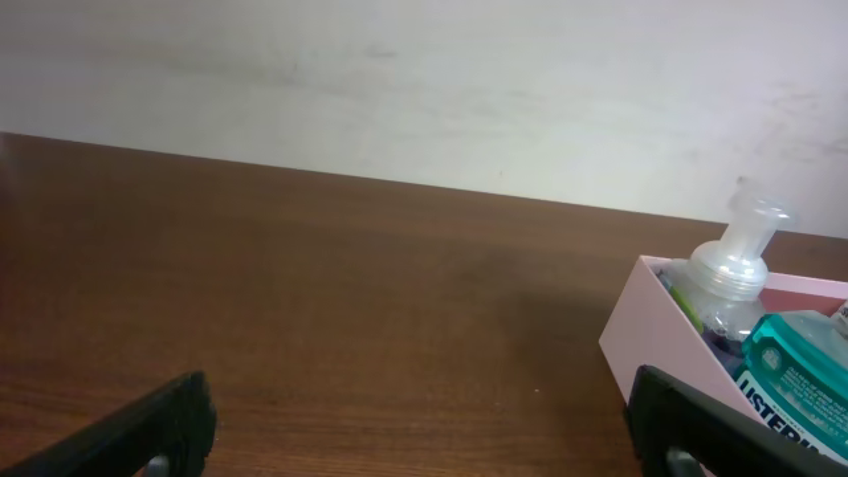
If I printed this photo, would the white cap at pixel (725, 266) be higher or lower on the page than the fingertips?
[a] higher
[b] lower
a
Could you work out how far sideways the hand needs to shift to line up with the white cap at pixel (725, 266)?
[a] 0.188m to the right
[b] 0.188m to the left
a
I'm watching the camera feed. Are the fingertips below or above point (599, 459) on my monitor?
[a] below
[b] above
b
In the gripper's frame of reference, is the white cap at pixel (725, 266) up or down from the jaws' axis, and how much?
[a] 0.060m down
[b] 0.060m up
a
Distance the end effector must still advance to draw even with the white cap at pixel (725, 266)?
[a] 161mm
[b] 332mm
a
